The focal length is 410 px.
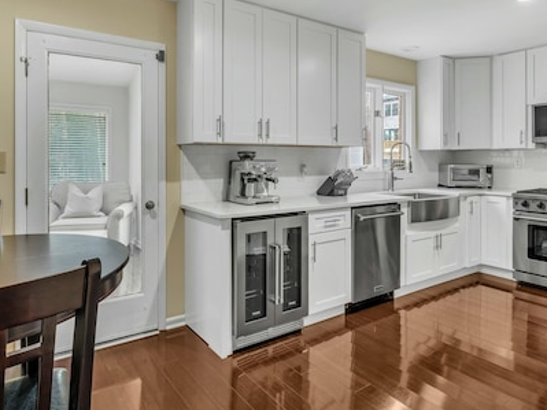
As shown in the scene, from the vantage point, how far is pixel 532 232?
4.05m

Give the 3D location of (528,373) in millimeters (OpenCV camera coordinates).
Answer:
(1508, 987, 2495)

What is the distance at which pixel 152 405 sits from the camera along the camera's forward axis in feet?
7.20

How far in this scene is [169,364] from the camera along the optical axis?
2631 millimetres

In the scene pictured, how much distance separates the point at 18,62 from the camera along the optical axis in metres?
2.43

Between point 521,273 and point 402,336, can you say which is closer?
point 402,336

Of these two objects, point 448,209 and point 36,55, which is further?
point 448,209

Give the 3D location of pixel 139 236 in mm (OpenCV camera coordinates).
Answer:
(-974, 220, 2955)

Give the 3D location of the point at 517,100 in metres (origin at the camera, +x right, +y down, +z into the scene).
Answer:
(2.64, -1.14, 4.33)

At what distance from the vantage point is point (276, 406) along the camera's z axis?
85.8 inches

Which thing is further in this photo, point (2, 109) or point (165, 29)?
point (165, 29)

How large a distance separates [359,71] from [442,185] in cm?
215

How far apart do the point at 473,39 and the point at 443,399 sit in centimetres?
335

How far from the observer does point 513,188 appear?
4.71 meters

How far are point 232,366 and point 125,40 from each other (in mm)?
2315

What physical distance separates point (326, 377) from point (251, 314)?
2.16 ft

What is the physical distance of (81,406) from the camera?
0.98 meters

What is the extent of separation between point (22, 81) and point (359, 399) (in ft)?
8.89

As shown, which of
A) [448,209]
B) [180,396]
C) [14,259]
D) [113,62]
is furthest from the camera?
[448,209]

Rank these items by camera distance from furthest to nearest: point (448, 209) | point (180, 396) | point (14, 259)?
1. point (448, 209)
2. point (180, 396)
3. point (14, 259)

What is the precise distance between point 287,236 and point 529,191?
2839 millimetres

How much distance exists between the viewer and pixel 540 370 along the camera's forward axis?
2.52 meters

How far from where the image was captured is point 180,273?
3.15 meters
